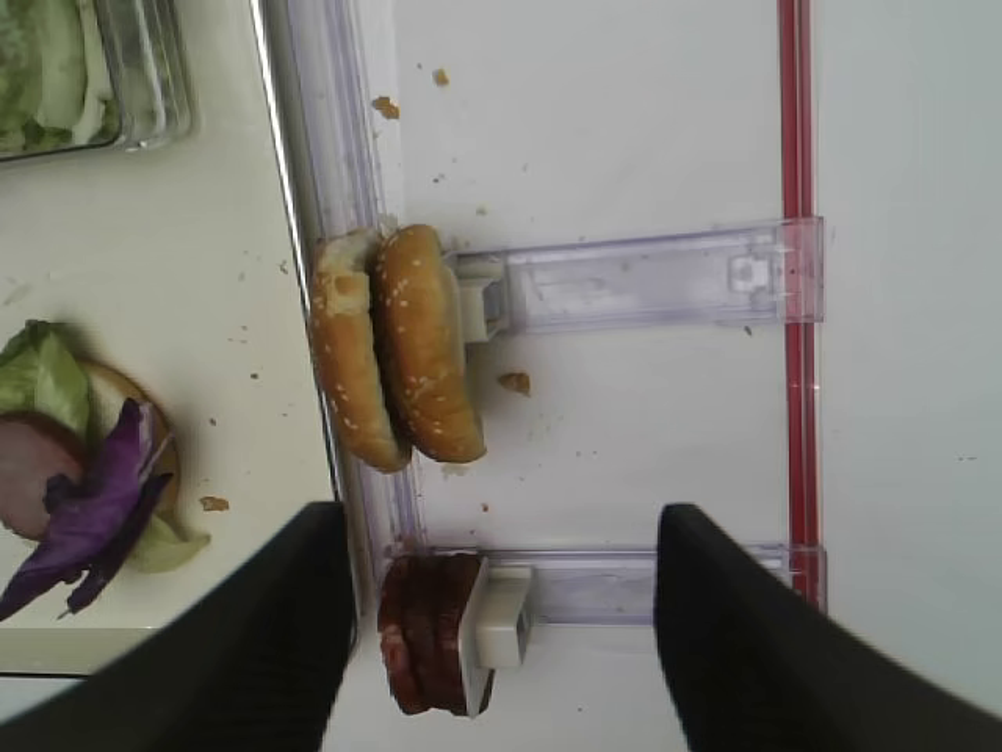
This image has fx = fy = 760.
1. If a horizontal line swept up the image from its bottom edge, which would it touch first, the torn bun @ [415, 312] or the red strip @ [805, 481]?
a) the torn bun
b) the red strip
b
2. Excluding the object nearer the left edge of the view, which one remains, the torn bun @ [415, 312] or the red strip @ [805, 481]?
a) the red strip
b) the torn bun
a
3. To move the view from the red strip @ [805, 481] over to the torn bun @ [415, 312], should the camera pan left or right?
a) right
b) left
b
